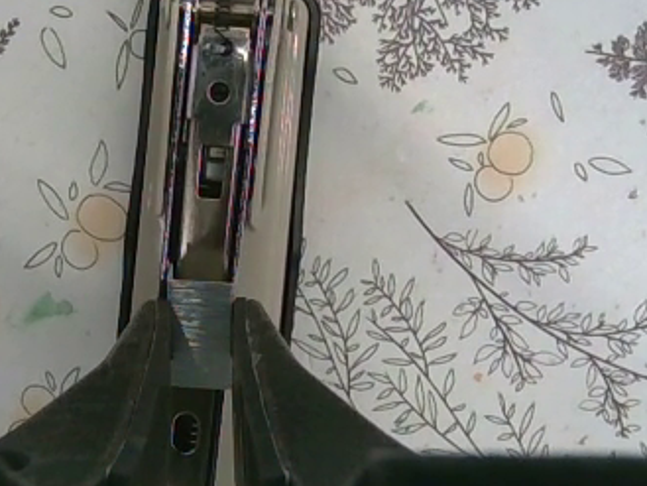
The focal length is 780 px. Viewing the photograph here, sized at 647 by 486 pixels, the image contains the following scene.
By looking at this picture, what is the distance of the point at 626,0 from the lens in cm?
17.4

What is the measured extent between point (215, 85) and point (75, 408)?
0.249 ft

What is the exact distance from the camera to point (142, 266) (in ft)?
0.558

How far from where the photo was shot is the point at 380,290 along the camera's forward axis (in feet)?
0.608

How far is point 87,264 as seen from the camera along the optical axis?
18.0cm

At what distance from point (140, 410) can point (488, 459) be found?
0.202ft

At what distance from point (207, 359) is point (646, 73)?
4.44 inches

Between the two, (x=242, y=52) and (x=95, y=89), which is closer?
(x=242, y=52)

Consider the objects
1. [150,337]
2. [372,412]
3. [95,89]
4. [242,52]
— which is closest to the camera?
[150,337]

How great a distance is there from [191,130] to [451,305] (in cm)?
7.7

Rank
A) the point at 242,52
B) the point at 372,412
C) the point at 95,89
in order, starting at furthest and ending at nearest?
the point at 372,412
the point at 95,89
the point at 242,52

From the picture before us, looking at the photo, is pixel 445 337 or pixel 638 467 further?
pixel 445 337

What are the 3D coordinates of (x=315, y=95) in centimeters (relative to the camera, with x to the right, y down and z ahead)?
(-0.2, -3.3, 17.5)

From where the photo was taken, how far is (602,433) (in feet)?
0.642

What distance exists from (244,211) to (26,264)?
0.208 feet

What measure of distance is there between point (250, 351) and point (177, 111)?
0.181ft

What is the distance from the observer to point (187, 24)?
0.141 meters

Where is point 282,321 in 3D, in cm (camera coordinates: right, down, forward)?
(-1.0, 1.8, 18.2)

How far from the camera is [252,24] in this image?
0.143m

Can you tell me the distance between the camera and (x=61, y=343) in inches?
7.26

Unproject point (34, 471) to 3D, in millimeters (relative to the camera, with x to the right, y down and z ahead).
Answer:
(-26, 21, 68)

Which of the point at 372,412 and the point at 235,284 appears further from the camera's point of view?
the point at 372,412

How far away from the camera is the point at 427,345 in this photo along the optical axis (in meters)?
0.189
